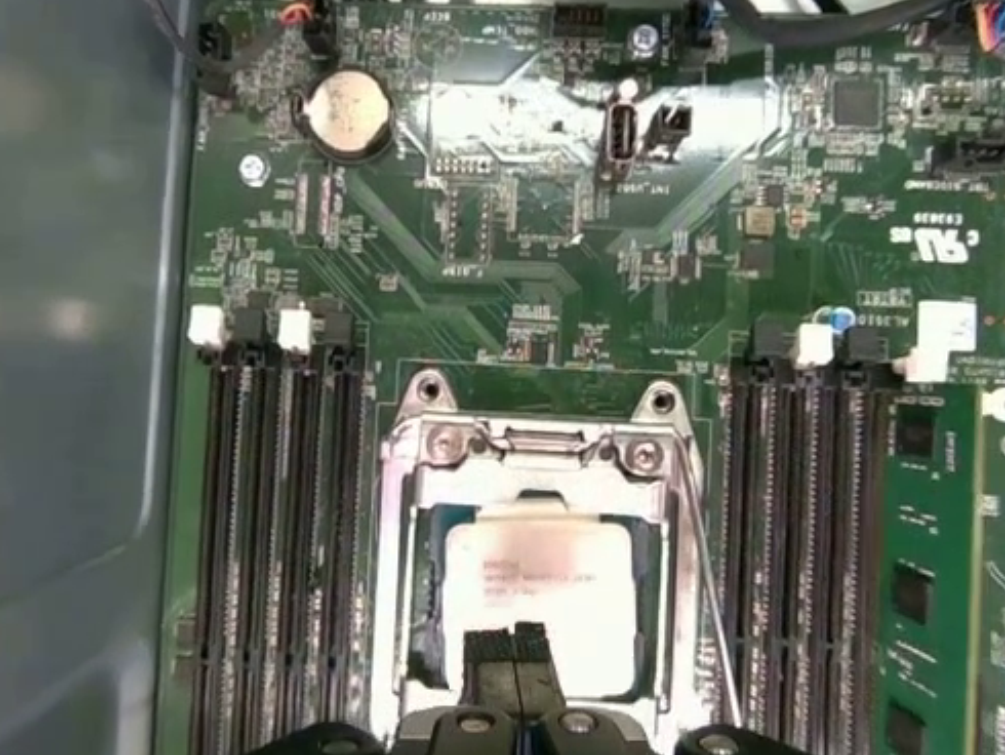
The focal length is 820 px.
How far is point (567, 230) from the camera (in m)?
0.20
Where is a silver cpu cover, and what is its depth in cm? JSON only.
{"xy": [550, 522], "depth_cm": 18.6}
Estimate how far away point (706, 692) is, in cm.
18.8
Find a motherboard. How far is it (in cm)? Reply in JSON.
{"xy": [677, 343], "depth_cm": 19.4}
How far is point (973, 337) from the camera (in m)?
0.19
